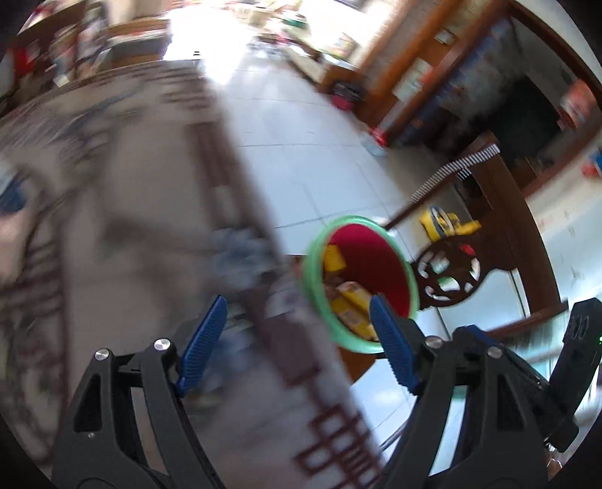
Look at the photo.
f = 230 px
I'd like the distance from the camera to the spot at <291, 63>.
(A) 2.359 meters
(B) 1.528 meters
(A) 2.359 meters
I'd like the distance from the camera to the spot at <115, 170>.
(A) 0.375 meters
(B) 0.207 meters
(B) 0.207 meters
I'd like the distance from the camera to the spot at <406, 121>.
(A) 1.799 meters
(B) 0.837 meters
(A) 1.799 meters
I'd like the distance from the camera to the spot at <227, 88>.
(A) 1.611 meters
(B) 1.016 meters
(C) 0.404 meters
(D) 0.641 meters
(A) 1.611 meters
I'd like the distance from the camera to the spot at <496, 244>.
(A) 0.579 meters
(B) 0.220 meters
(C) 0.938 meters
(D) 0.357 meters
(D) 0.357 meters
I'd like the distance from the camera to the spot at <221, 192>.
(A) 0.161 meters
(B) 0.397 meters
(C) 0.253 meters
(C) 0.253 meters
